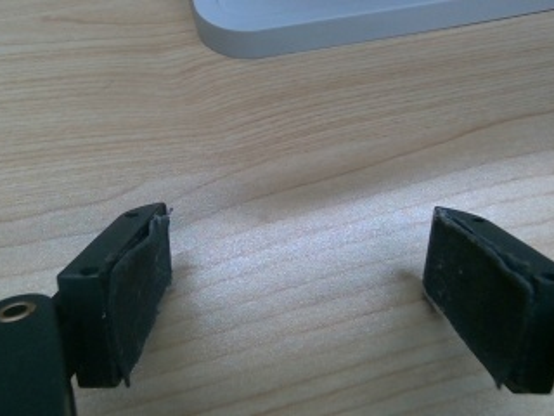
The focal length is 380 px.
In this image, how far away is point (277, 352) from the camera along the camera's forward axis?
3.81 inches

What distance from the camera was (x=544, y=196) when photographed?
12.2 cm

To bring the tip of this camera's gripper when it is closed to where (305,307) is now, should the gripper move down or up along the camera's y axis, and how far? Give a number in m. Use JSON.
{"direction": "down", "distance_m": 0.019}

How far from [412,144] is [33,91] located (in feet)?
0.46

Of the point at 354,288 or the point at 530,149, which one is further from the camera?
the point at 530,149

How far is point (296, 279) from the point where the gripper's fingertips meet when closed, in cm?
1.5

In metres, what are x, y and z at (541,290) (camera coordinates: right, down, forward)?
(0.043, 0.013, 0.063)

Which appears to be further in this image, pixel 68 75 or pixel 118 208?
pixel 68 75

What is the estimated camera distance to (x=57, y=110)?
13.3 cm

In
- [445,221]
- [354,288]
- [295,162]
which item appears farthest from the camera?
[295,162]

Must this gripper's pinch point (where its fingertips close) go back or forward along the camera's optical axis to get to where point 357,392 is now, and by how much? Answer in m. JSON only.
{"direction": "back", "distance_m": 0.021}

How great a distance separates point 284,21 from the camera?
144mm

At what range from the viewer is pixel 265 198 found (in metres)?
0.12

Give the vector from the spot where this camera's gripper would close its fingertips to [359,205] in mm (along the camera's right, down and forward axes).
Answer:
(21, -8, 5)

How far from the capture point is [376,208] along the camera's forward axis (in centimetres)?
11.8

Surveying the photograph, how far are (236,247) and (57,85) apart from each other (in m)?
0.10

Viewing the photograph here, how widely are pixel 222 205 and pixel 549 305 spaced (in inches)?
3.29

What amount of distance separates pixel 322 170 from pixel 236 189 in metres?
0.03

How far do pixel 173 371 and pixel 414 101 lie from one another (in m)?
0.12

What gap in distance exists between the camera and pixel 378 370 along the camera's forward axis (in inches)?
3.76

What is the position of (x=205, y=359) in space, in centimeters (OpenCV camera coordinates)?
(-1.8, 3.9, 9.5)

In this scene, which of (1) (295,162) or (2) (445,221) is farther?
(1) (295,162)

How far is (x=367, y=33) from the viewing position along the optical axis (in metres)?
0.15

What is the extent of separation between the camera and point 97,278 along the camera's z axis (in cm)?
6.1

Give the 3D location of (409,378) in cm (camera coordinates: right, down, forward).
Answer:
(3.3, 4.3, 9.5)

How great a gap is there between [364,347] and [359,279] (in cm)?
1.8

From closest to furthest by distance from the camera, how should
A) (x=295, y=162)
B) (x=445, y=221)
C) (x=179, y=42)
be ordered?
1. (x=445, y=221)
2. (x=295, y=162)
3. (x=179, y=42)
